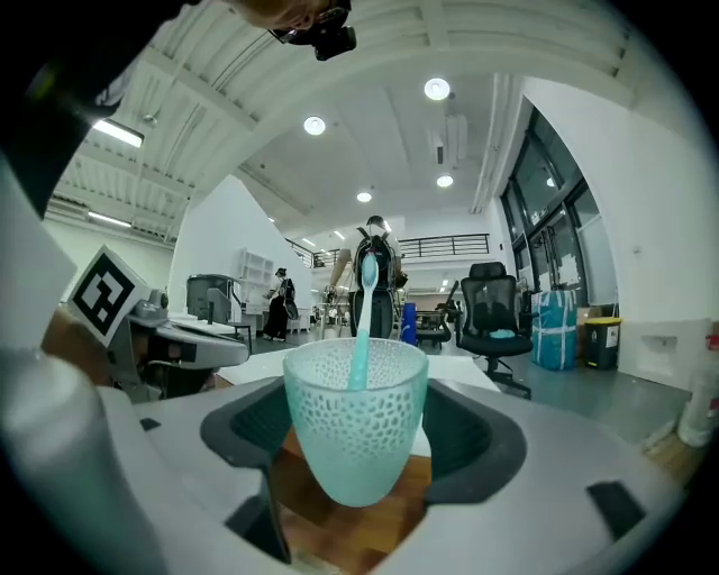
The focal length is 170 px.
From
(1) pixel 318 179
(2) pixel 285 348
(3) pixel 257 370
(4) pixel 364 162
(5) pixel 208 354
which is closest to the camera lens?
(5) pixel 208 354

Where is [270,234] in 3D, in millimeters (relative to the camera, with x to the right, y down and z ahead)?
(-2292, -1538, 3906)

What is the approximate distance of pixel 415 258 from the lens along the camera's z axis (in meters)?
5.848

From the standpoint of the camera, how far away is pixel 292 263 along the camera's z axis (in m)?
4.755

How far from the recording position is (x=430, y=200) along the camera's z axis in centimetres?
563.8

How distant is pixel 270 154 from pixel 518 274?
8.192 meters

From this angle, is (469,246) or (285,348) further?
(469,246)

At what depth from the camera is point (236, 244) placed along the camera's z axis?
2946 millimetres

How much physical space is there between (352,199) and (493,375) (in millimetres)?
7103

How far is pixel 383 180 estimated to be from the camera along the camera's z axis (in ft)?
17.536

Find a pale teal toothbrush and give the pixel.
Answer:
[364, 323]

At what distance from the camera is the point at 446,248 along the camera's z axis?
5.597 metres

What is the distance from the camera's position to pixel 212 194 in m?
2.265

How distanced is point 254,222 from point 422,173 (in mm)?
5338

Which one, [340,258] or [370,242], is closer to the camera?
[370,242]

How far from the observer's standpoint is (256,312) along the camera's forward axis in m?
2.997

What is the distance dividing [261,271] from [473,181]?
692.9 centimetres

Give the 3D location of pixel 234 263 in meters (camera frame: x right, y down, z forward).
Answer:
(-2.501, -0.618, 2.901)
